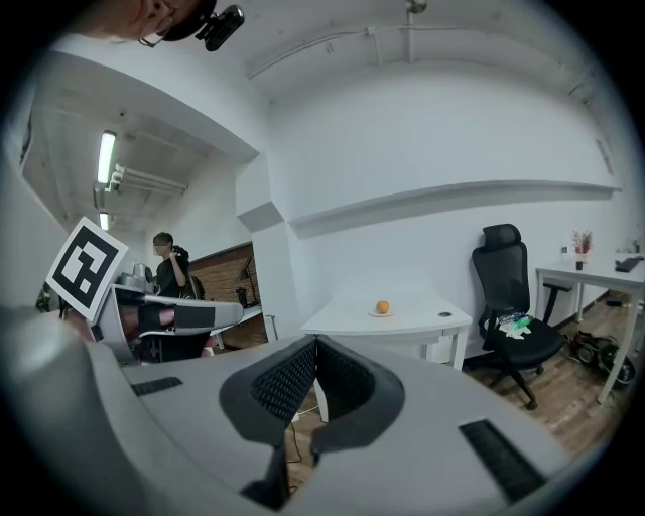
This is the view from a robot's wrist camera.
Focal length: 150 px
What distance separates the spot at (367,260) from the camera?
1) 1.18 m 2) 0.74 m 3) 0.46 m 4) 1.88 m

1

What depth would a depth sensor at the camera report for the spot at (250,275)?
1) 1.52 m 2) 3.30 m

1

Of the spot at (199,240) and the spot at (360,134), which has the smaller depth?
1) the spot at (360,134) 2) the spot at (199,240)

1

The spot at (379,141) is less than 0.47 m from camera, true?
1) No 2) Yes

1

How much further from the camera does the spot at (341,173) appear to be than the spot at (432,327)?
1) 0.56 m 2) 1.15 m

1

